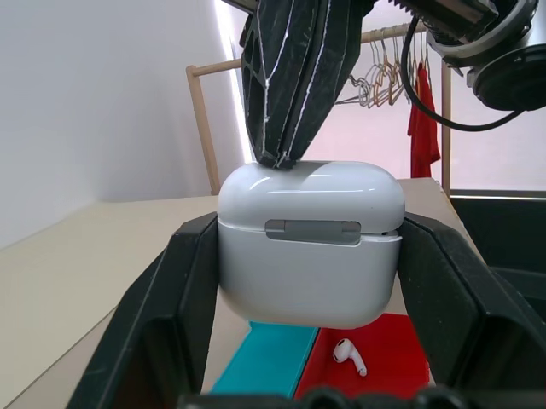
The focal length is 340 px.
Who is nearer to the camera, the earbud @ (344, 351) or the white case @ (294, 280)?
=> the white case
Determine whether the white case @ (294, 280) is narrower than 2.4 centimetres.
=> no
Give the 3D distance separating the earbud @ (344, 351) and the white case @ (294, 280).
=> 19.9 centimetres
